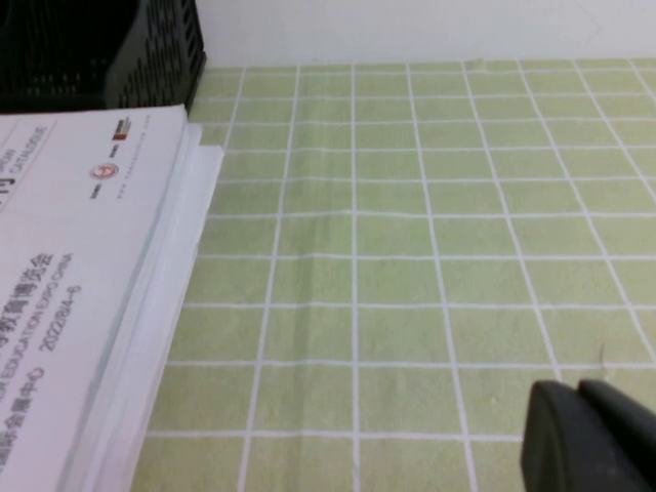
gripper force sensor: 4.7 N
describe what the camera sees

A green surface with a white grid fills most of the view, with a pale strip behind it. White printed books or catalogues lie at the left, with something black behind them. A dark, blurry part pokes in at the bottom right, probably the gripper.

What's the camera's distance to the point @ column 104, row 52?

51.7 cm.

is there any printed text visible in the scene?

Yes, there's printed text on the white cover at the left.

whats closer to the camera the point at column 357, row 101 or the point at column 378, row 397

The point at column 378, row 397.

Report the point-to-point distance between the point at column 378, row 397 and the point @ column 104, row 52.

38.7 cm.

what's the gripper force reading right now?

The gripper force reads 4.7 N.

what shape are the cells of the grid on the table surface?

They look like squares, seen in perspective.

